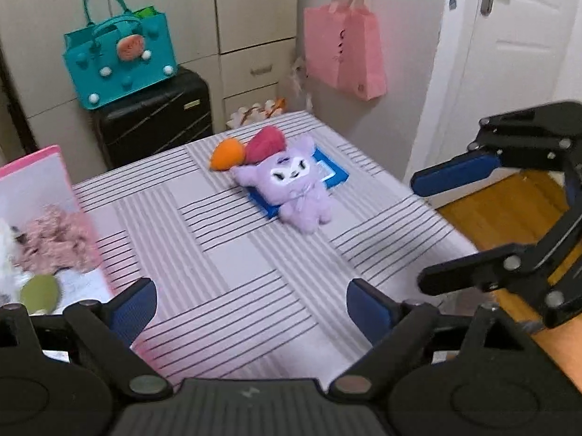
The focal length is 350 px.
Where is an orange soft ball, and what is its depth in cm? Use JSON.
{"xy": [226, 155], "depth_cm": 46.6}
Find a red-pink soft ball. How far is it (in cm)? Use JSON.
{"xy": [266, 143], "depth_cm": 45.3}
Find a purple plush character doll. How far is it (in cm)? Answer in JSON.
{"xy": [294, 189], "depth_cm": 39.1}
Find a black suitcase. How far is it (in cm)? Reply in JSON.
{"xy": [155, 114], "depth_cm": 95.3}
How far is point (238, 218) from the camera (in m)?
0.417
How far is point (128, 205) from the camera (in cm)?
43.8
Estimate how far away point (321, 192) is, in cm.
39.5
